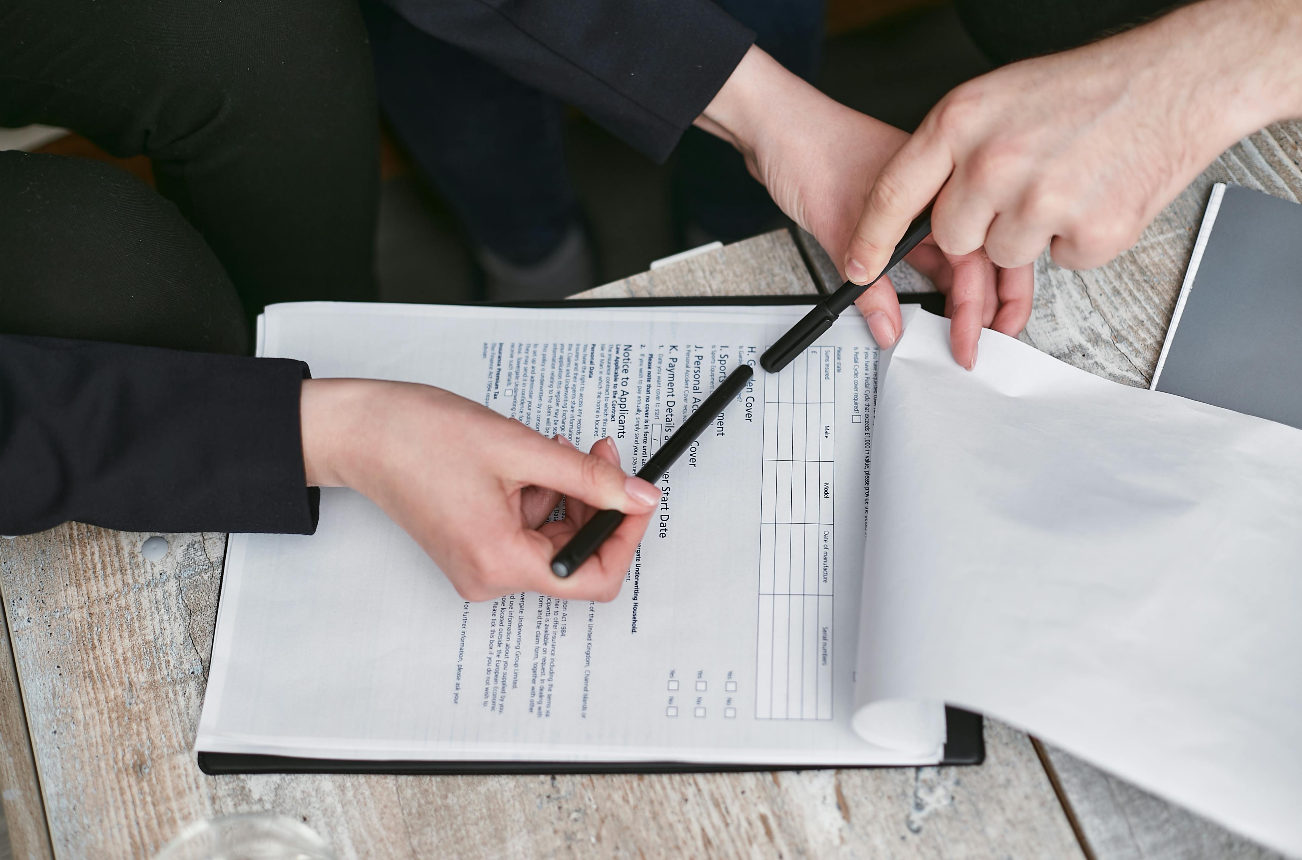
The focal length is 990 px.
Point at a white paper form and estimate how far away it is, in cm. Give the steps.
Location: (556, 662)
Endpoints: (218, 631), (863, 501)
Apparent span = sqrt((863 - 218)^2 + (631 - 501)^2) = 658 px
Real span: about 27.6 cm
Depth = focal length * real span / apparent span = 990 * 27.6 / 658 = 41.5 cm
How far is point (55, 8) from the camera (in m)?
0.49
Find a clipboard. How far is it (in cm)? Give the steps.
Location: (958, 722)
Endpoints: (210, 774), (939, 313)
Apparent span = sqrt((939 - 210)^2 + (774 - 313)^2) = 863 px
Real span: about 34.1 cm
Depth = focal length * real span / apparent span = 990 * 34.1 / 863 = 39.1 cm
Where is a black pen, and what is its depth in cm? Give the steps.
Location: (651, 471)
Endpoints: (555, 573), (748, 364)
Apparent span = sqrt((748 - 555)^2 + (573 - 364)^2) = 284 px
Real span: about 12.0 cm
Depth = focal length * real span / apparent span = 990 * 12.0 / 284 = 41.8 cm
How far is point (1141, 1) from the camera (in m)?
0.53
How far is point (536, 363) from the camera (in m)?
0.46
